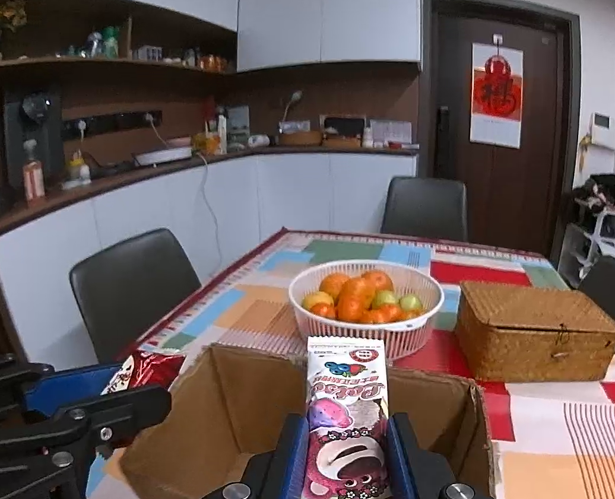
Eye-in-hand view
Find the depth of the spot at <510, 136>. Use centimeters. about 197.6 centimeters
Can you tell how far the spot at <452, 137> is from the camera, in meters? about 2.109 meters
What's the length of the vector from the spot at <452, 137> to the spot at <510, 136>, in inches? about 14.8 inches
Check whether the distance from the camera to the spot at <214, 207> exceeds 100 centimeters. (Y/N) Y
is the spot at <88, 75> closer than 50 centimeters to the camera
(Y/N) N
